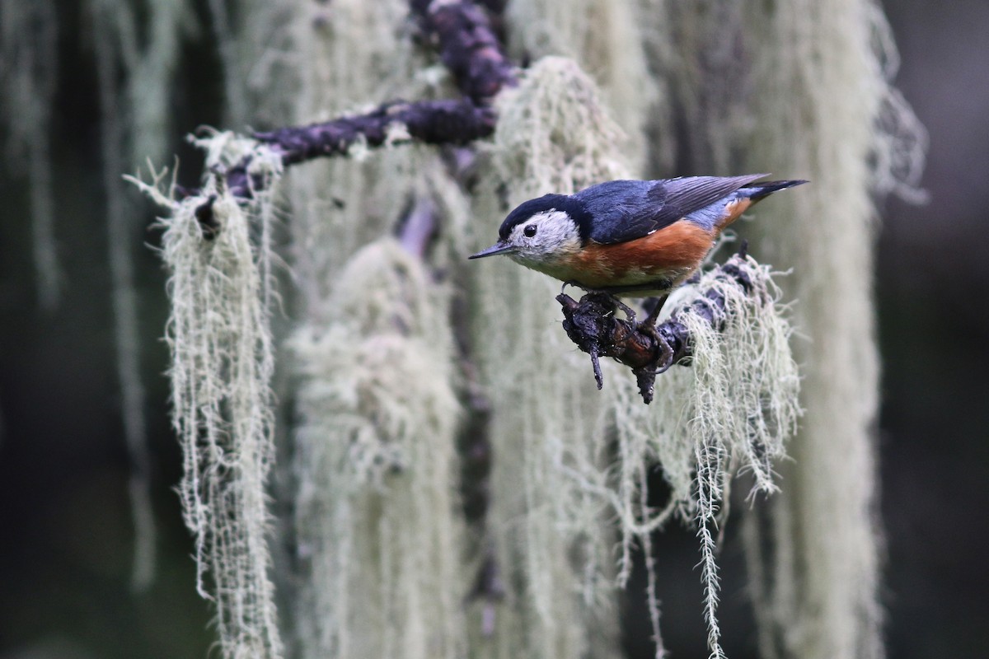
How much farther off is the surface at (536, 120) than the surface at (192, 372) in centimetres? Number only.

8.1

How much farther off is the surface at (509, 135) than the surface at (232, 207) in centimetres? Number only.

7.7

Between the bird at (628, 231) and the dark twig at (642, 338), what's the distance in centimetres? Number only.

5.3

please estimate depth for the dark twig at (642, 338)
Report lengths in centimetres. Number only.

47.8

